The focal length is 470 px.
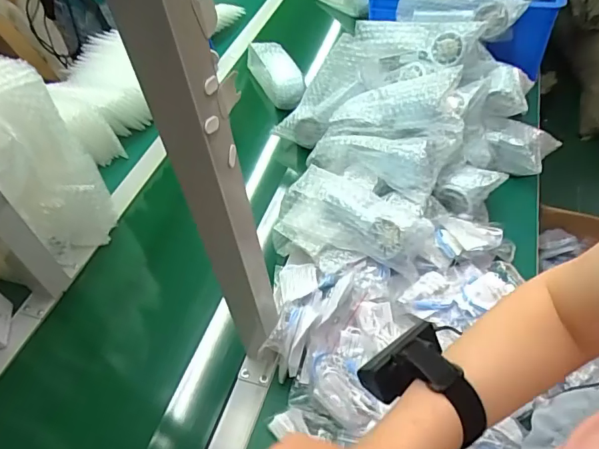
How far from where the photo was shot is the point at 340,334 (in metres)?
0.55

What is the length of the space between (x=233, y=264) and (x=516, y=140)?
1.675 feet

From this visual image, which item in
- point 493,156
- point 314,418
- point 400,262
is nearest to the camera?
point 314,418

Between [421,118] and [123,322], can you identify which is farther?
[123,322]

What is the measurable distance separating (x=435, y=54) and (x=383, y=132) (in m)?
0.15

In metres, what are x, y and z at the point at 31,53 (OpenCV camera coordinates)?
(-0.872, -0.557, 1.544)

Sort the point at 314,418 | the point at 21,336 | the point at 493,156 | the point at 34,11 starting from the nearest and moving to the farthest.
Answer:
the point at 314,418 < the point at 21,336 < the point at 493,156 < the point at 34,11

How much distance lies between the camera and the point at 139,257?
0.89 metres

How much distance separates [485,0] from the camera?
0.76 meters

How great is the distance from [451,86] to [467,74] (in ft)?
0.40

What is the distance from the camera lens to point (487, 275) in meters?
0.62

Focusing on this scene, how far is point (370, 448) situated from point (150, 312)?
740 millimetres

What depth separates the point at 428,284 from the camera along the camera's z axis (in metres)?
0.59

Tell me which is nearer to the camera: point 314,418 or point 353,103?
point 314,418

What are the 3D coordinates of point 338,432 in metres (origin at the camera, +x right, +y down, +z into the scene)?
(0.044, 0.233, 0.530)

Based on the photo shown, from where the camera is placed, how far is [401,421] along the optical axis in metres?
0.32

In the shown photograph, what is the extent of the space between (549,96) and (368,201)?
1626mm

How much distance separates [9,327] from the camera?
0.66 m

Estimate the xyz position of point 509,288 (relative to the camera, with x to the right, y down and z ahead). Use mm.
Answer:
(268, 82, 605)

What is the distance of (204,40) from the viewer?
1.009 feet

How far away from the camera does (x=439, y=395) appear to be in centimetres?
32.3

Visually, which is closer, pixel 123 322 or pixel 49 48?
pixel 123 322

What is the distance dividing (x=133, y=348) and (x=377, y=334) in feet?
1.79
